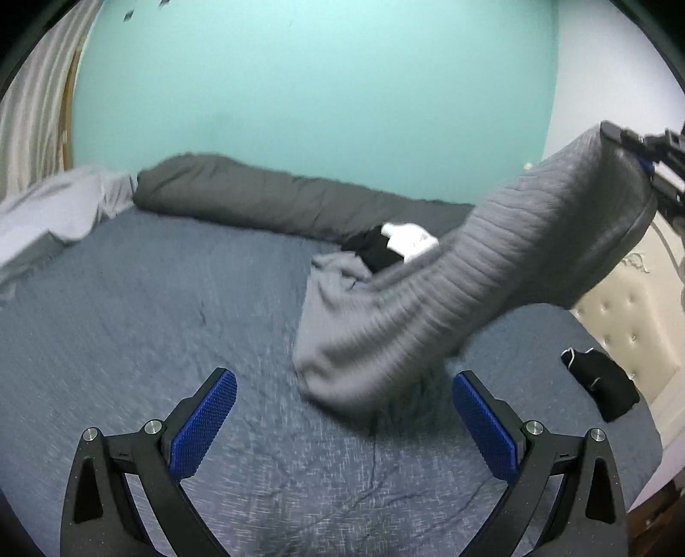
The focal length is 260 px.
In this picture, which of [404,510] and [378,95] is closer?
[404,510]

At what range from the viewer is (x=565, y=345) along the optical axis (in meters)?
0.67

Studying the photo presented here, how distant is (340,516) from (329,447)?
0.367 feet

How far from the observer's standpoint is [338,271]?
0.72m

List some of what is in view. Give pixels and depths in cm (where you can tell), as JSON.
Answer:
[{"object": "grey knit garment", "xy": [450, 296]}, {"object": "blue bedspread", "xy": [129, 309], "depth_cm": 43.5}, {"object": "long dark grey bolster", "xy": [278, 206], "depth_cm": 87.2}, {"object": "tufted headboard", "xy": [629, 317]}]

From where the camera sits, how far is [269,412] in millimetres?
363

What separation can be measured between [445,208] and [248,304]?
3.160ft

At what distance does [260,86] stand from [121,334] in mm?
1144

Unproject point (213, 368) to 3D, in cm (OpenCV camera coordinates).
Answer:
(-22.1, 13.0, 39.9)

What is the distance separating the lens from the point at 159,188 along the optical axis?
2.580 feet

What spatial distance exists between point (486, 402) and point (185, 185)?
3.514 feet

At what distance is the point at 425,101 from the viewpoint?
99.1 centimetres

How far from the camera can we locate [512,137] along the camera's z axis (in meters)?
1.07

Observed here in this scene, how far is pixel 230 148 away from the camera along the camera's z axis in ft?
3.38

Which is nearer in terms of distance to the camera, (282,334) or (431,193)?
(282,334)

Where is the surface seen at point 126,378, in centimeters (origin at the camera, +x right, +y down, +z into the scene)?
(-36.2, 14.5, 31.3)

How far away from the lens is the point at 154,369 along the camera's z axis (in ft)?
1.15

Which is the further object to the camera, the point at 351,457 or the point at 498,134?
the point at 498,134
